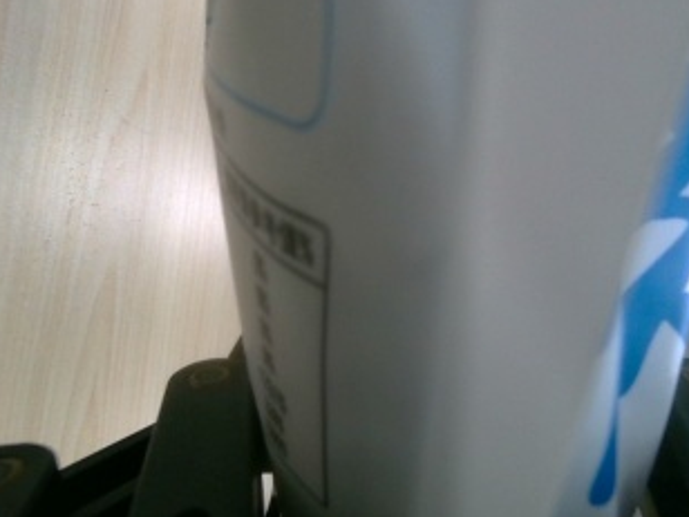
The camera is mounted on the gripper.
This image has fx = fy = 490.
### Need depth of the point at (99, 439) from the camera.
Maybe 0.214m.

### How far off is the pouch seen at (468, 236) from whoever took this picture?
Depth: 0.047m.

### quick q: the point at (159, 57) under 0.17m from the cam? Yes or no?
no

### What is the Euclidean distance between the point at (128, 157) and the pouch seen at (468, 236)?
That's roughly 0.200m.

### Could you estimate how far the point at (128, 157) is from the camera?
Depth: 0.213m.

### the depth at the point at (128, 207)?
Approximately 0.217m.

